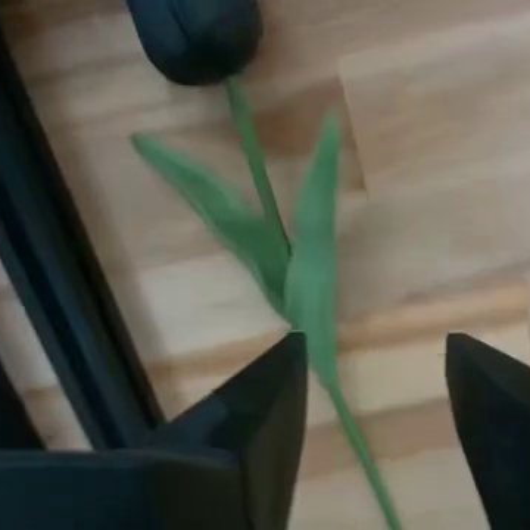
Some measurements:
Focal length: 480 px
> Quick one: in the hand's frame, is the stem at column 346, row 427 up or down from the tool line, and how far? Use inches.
Down 3 inches.
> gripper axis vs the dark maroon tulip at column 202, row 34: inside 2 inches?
No.
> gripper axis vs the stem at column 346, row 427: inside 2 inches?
No.
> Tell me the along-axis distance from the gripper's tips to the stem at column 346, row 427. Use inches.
Approx. 3 inches.
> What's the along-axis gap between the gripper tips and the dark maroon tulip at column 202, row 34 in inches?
Approx. 2 inches.
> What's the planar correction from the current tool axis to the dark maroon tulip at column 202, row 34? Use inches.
Left 2 inches, then up 3 inches.
